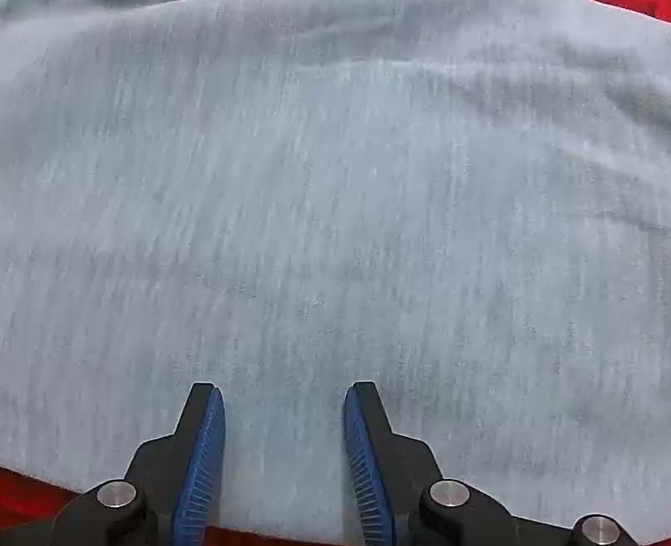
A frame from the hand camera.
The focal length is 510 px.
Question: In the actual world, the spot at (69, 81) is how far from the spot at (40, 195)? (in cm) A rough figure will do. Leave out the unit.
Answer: 5

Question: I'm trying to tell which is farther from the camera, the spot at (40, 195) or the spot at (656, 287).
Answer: spot at (40, 195)

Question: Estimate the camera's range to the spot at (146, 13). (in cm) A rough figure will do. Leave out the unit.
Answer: 15

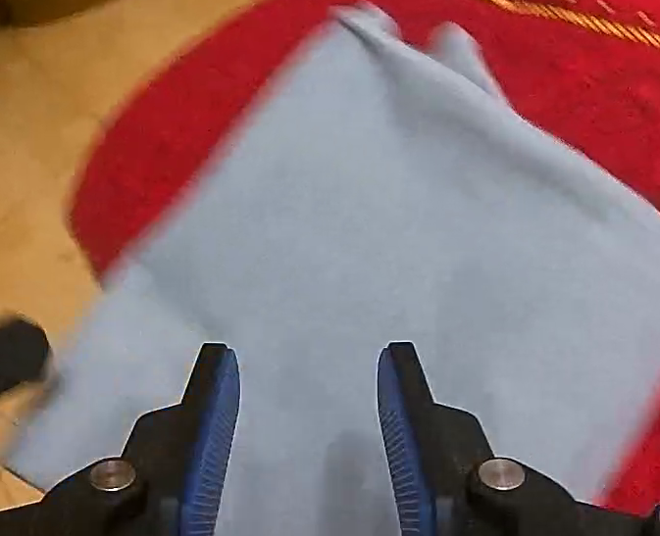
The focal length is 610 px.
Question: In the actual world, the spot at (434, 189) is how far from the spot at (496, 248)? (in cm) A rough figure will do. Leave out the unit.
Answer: 3

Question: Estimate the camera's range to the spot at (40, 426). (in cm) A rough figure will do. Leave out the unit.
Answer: 17

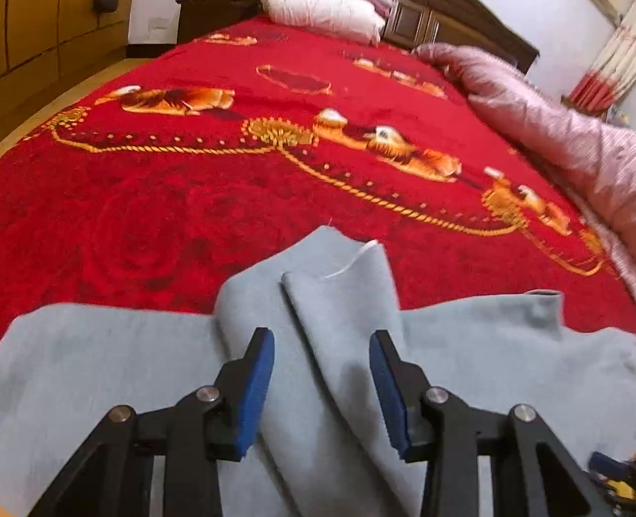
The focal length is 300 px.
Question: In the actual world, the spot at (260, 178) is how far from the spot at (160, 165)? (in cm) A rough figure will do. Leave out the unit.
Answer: 9

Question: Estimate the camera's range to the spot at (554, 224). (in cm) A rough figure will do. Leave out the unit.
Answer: 38

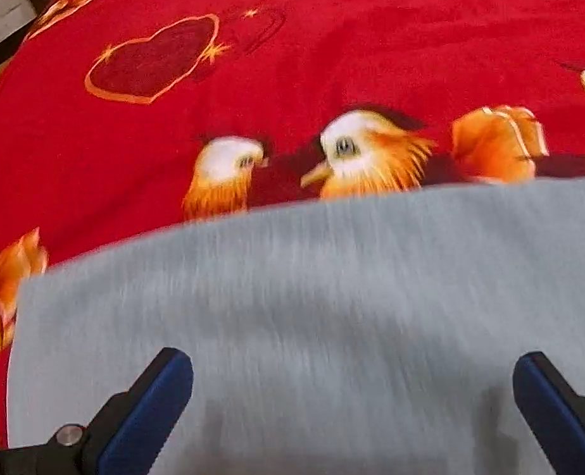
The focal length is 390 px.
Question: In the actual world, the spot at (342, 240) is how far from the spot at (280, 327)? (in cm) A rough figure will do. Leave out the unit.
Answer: 5

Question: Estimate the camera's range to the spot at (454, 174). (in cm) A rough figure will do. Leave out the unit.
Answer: 19

